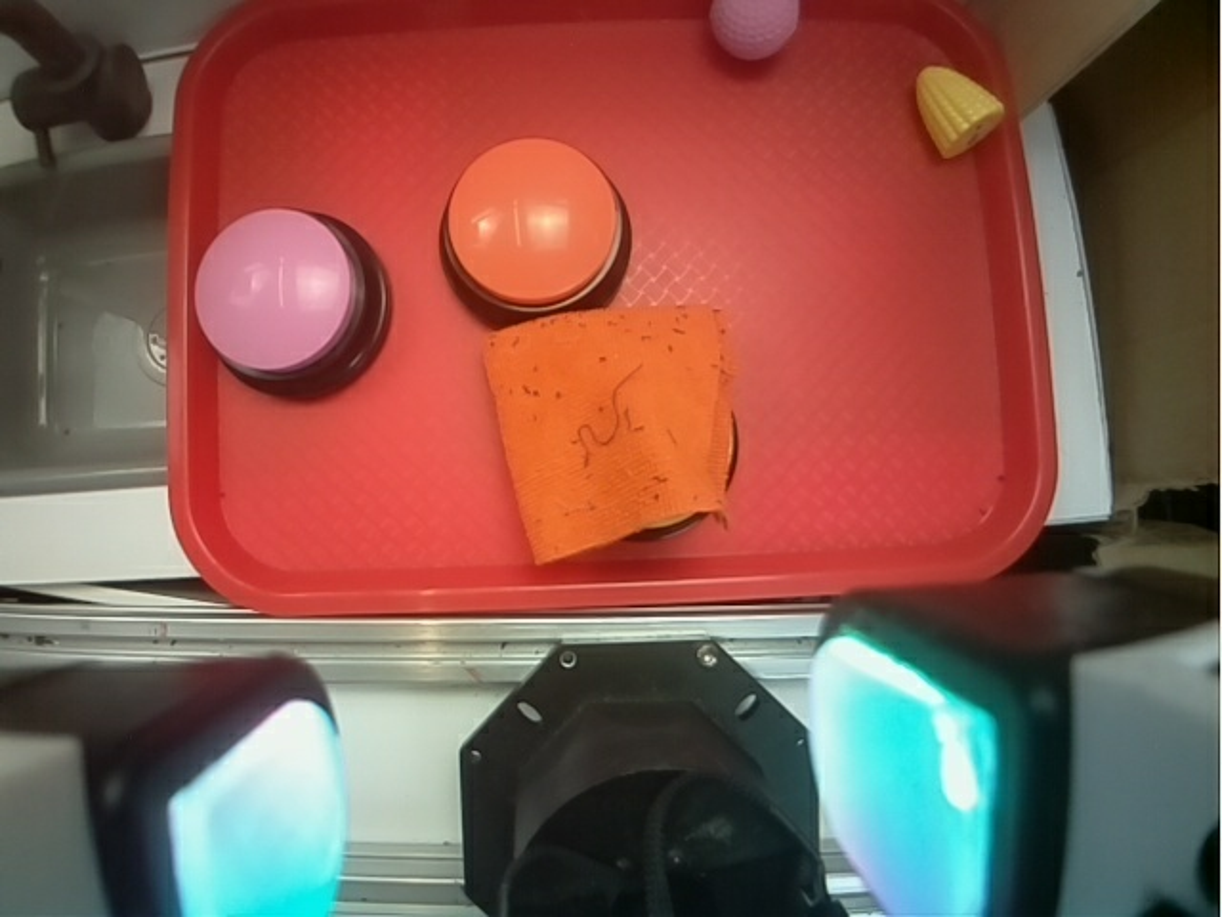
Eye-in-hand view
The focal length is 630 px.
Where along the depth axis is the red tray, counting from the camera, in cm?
29.6 cm
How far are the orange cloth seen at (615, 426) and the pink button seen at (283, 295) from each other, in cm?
15.5 cm
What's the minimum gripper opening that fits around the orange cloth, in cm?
9.5 cm
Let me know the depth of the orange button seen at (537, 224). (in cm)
26.2 cm
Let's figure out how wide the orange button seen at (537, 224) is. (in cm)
7.6 cm
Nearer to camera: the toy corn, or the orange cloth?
The orange cloth
